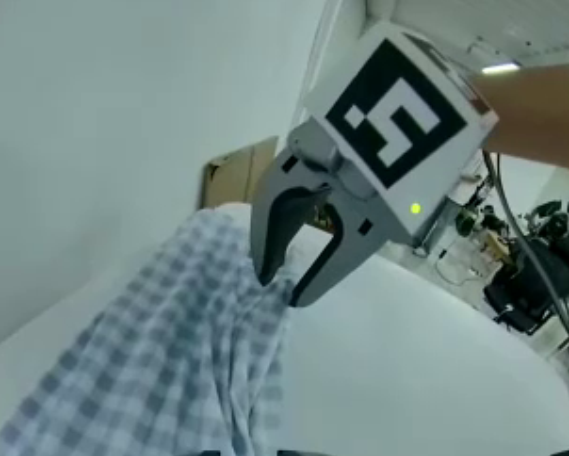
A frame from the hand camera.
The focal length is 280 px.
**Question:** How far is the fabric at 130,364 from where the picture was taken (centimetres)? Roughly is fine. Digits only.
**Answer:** 16

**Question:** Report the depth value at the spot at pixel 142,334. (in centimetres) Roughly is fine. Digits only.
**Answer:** 19

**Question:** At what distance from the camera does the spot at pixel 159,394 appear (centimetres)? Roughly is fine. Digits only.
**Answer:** 15

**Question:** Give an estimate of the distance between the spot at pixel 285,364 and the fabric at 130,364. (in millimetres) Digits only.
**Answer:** 116

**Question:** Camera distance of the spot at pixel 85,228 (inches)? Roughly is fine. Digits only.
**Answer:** 15

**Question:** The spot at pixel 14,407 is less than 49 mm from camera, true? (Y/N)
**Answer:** N

